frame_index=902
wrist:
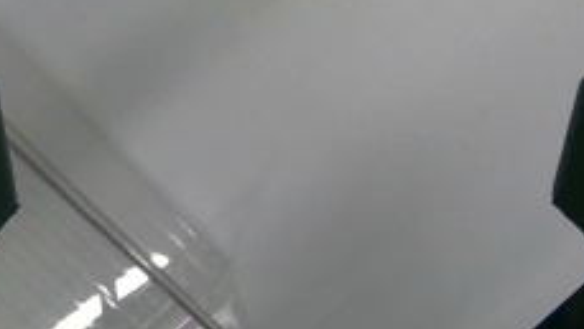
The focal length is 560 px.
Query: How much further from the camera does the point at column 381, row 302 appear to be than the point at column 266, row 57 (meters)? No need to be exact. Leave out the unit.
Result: 0.04
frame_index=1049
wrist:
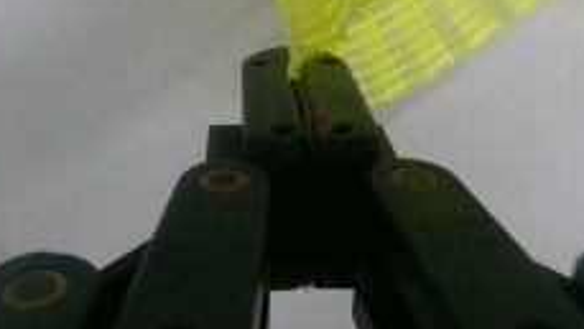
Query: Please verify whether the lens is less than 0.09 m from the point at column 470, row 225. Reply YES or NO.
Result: YES
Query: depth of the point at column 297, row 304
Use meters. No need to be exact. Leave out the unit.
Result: 0.17
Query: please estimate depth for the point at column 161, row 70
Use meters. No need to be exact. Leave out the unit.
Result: 0.15
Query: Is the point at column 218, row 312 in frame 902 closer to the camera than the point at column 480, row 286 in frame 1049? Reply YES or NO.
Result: NO
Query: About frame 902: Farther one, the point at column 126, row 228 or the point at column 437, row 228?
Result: point at column 437, row 228
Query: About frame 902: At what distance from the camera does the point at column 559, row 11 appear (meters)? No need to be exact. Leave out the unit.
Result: 0.22
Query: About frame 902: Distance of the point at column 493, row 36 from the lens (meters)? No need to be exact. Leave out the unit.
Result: 0.22
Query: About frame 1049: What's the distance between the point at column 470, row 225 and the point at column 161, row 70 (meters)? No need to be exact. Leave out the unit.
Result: 0.10
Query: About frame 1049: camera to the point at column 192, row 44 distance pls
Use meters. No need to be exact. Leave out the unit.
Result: 0.15
